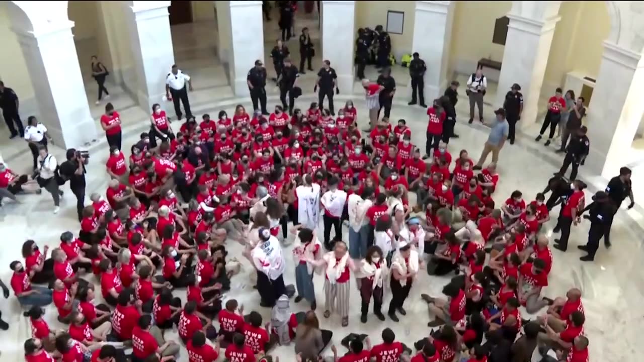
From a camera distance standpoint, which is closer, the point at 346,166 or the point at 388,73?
the point at 346,166

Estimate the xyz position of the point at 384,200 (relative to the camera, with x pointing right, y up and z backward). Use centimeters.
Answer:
(100, -32, -921)

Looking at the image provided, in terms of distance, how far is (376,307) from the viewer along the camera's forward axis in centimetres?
888

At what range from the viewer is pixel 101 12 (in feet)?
51.1

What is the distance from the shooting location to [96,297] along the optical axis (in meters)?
9.35

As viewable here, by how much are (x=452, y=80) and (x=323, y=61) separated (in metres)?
4.46

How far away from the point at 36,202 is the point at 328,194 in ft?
21.4

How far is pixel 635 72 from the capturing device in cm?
1095

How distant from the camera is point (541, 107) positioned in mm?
15312

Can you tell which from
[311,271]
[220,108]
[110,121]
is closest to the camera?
[311,271]

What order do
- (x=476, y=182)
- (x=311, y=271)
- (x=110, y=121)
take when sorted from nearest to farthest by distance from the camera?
(x=311, y=271) → (x=476, y=182) → (x=110, y=121)

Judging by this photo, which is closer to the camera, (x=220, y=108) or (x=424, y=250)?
(x=424, y=250)

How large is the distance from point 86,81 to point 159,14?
4.39 m

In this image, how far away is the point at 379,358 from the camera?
23.2 ft

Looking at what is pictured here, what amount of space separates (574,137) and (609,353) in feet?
15.3

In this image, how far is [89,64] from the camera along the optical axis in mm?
16906

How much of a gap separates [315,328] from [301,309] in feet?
6.09

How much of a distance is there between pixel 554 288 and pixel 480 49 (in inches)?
354

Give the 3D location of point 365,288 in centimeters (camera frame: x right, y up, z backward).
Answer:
(63, -155, -825)

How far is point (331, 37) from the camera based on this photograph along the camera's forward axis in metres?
15.6

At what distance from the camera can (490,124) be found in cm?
1455

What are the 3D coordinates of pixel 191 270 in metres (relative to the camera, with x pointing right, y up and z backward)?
(-2.21, -1.53, -9.71)

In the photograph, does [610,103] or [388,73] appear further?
[388,73]
